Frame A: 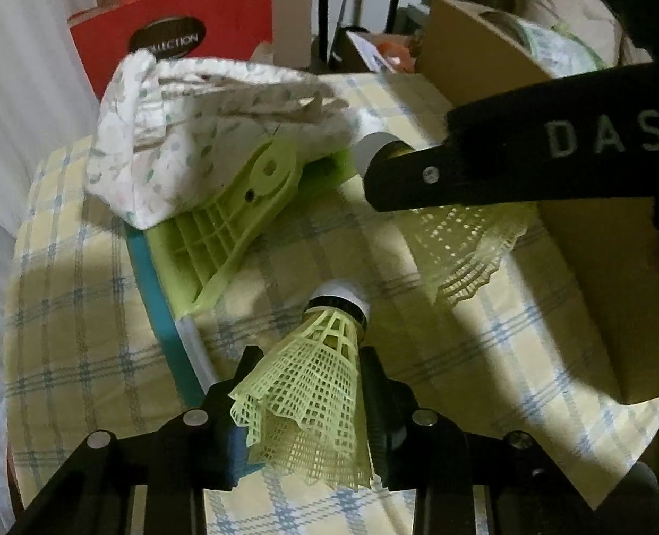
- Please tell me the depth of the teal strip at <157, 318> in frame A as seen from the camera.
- 15.1 centimetres
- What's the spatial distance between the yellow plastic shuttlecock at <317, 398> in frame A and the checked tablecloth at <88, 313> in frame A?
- 15.0 centimetres
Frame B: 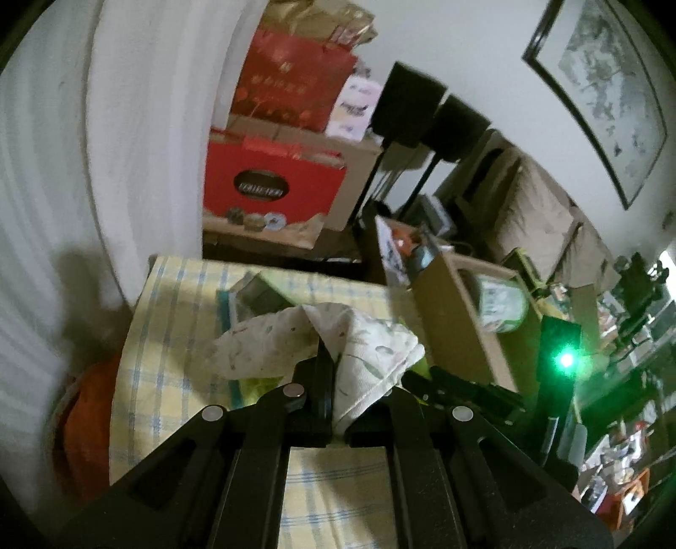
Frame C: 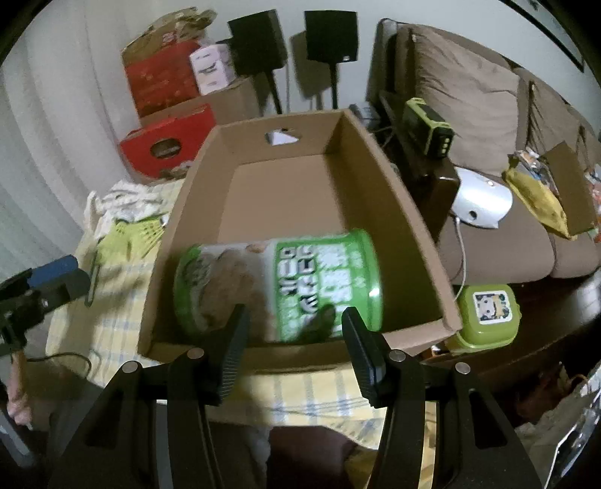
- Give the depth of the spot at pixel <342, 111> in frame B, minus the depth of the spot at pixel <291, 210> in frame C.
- 20.1 centimetres
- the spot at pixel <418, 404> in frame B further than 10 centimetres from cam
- No
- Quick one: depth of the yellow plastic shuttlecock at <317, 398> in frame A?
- 8.9 centimetres
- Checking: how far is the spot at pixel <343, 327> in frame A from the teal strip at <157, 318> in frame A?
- 10.0 centimetres
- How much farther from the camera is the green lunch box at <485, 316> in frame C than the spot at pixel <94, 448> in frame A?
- 40.0 centimetres
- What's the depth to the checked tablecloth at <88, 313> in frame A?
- 15.2 centimetres
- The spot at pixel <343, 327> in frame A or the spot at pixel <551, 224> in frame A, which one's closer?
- The spot at pixel <343, 327> in frame A
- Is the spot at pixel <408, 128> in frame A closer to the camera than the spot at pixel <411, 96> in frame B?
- Yes
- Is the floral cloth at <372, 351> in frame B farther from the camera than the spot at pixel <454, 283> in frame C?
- No
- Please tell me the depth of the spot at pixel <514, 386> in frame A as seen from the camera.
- 15.4 centimetres
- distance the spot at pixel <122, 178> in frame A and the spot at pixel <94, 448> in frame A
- 12.1 centimetres
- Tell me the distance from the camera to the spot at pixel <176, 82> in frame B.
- 19.8 centimetres
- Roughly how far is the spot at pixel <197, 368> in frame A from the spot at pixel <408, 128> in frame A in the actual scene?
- 22.6 centimetres
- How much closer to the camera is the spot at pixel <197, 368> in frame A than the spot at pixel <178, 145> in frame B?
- 12.9 centimetres
